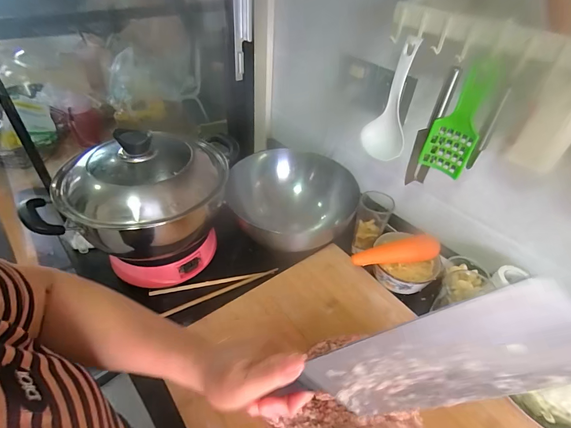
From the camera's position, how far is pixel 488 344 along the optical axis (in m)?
0.175

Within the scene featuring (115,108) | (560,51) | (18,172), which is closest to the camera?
(560,51)

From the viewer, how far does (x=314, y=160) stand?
69.0cm

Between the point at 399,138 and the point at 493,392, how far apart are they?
1.371 feet

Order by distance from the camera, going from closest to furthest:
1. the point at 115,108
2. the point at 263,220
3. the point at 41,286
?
1. the point at 41,286
2. the point at 263,220
3. the point at 115,108

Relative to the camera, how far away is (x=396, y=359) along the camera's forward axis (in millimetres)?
211

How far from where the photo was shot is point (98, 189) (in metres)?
0.497

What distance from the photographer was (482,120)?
0.443 metres

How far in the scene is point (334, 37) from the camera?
29.21 inches

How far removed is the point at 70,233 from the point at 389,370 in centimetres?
66.3

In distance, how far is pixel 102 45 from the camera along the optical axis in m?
1.629

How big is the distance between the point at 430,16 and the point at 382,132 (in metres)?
0.171

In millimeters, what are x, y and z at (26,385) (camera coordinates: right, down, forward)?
(-163, 108, 205)

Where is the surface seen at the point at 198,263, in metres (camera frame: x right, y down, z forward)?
(-0.165, 0.094, 0.621)

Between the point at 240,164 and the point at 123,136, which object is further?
the point at 240,164

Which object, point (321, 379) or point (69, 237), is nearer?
point (321, 379)

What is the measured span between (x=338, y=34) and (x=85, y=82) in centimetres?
114.7

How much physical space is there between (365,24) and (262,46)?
39.6cm

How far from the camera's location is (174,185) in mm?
552

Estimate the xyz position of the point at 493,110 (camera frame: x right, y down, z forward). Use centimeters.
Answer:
(27.3, -13.6, 43.0)

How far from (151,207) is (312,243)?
28.6 cm

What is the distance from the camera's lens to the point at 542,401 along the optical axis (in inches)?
16.95

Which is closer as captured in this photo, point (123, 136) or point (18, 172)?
point (123, 136)
